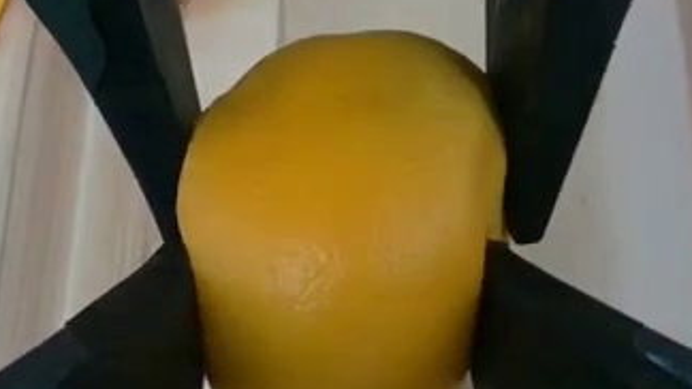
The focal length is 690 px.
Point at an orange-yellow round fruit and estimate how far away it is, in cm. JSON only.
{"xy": [347, 161], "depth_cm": 9.1}
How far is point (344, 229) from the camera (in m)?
0.087
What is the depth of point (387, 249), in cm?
8.7
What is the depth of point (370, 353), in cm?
8.7
